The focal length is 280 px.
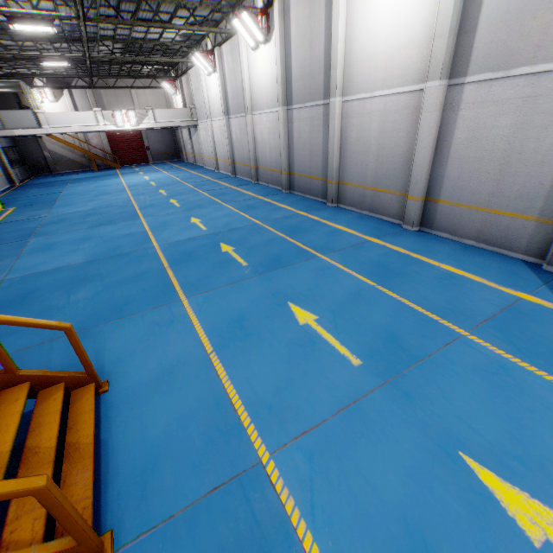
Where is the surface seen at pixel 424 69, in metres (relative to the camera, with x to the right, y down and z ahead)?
(4.13, -5.77, 7.70)

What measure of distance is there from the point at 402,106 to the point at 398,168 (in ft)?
5.84

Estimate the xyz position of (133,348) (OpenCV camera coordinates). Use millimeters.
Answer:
(-2544, 1283, 4918)

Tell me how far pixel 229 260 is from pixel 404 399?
5664mm

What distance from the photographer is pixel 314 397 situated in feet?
12.6

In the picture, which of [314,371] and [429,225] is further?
[429,225]

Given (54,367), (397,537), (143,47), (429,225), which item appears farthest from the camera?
(143,47)

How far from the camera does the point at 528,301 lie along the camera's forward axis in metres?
5.47

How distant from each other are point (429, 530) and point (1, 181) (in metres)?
32.5

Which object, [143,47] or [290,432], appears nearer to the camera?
[290,432]

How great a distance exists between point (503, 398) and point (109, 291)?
785 centimetres

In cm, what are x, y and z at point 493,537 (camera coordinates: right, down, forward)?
(194, 233, 247)

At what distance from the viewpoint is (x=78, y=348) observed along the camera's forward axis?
12.3ft

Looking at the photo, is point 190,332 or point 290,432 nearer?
point 290,432

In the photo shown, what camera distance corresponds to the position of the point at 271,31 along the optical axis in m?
13.0

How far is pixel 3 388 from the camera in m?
3.47

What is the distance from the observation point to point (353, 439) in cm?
330

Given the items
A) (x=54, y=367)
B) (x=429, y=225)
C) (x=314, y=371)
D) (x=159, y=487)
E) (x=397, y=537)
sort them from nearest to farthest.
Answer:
(x=397, y=537), (x=159, y=487), (x=314, y=371), (x=54, y=367), (x=429, y=225)

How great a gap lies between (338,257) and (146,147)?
36.2m

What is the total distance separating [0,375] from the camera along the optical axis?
3.40 meters

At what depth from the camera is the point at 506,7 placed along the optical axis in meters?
5.95

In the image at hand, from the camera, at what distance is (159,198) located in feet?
53.1

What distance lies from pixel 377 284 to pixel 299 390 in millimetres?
3419
